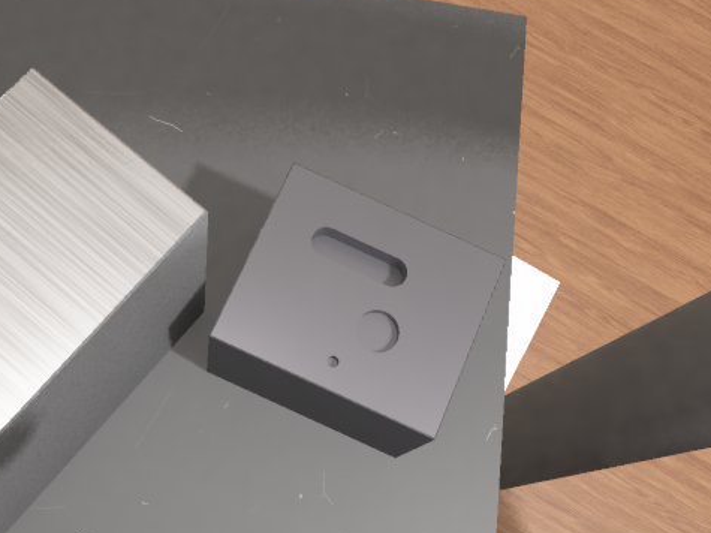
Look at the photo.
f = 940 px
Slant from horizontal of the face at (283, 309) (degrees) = 0
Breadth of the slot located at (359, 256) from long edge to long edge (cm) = 1
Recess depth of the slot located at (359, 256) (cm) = 1
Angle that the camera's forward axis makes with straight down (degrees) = 20
